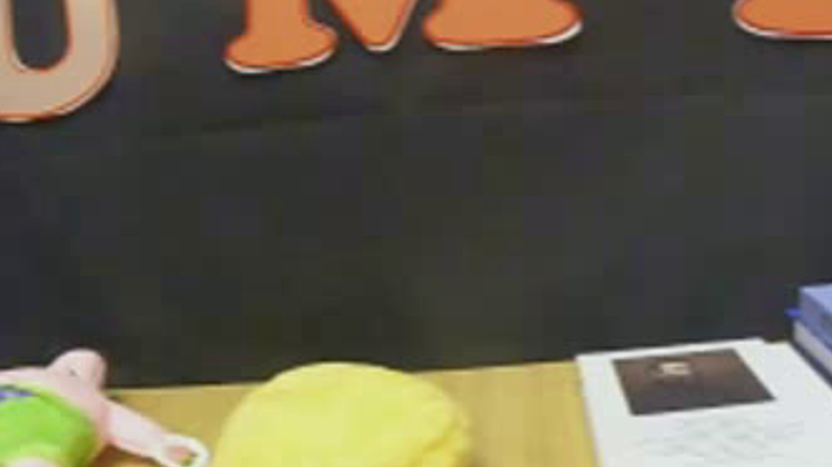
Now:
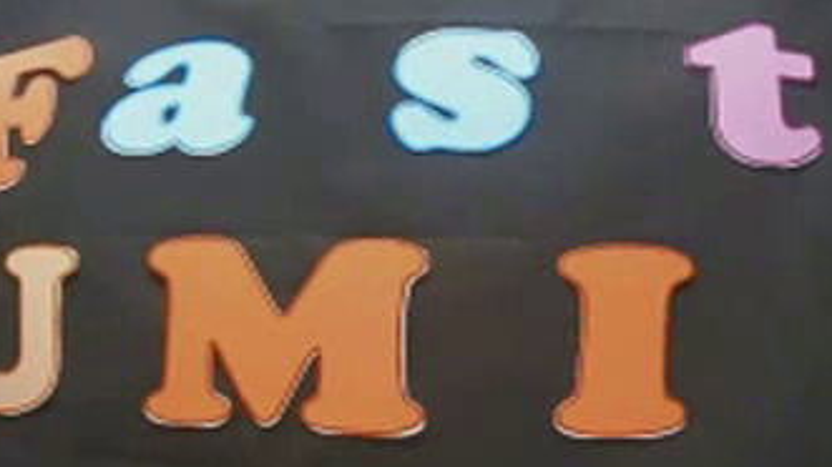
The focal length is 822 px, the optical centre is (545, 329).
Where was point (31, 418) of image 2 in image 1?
[91, 110]
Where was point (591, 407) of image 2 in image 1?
[776, 3]
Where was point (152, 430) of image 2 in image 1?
[239, 84]
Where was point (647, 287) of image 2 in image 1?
out of view
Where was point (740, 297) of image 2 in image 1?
out of view
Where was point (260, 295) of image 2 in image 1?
out of view
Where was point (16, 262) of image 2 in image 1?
out of view
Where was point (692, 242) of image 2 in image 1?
out of view
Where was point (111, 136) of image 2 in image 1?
out of view
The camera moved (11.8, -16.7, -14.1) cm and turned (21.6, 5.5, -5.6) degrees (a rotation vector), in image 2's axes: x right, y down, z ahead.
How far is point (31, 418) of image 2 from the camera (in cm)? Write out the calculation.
In image 1: (91, 110)
Lens distortion: too large to triangulate
Estimated depth ≈ 94.6 cm
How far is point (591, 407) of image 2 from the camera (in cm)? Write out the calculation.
In image 1: (776, 3)
Lens distortion: too large to triangulate
Estimated depth ≈ 100.9 cm
